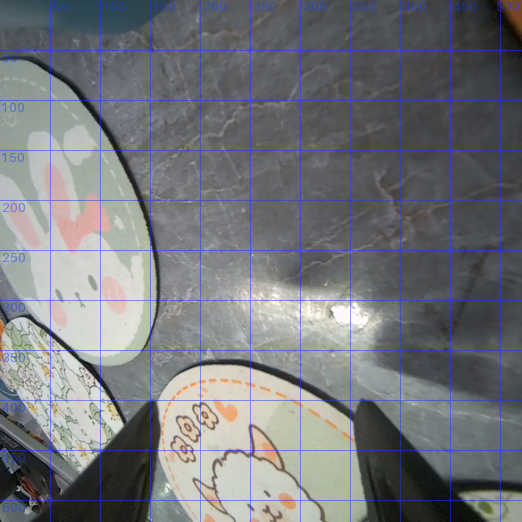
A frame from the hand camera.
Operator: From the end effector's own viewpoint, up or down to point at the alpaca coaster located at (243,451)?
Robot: down
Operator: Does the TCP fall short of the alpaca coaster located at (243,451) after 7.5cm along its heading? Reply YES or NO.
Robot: NO
